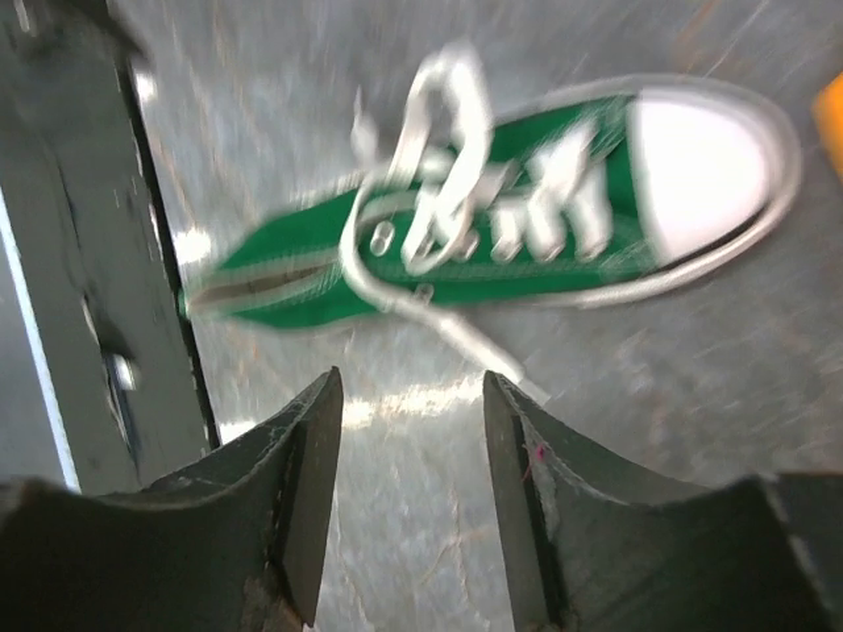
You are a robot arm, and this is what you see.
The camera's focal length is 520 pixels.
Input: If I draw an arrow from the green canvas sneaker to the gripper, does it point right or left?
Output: left
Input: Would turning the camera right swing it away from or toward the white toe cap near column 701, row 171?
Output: toward
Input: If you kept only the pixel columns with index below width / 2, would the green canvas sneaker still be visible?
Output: no
